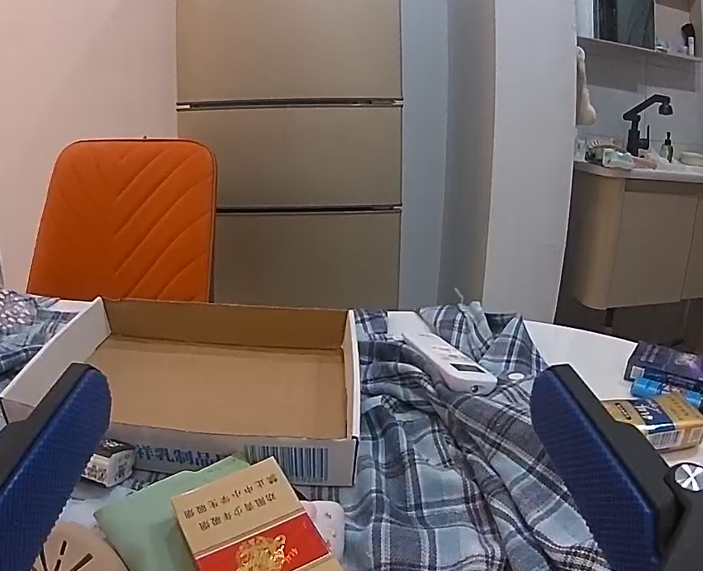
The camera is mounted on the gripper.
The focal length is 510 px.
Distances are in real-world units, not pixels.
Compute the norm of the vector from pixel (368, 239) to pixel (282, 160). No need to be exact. It's about 27 cm.
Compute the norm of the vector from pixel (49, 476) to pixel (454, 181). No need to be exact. It's about 158 cm.
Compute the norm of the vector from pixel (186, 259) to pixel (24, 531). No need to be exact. It's about 65 cm.
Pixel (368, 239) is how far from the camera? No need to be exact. I'd estimate 119 cm.
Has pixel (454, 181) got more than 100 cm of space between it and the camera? Yep
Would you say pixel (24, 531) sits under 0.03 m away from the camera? Nope
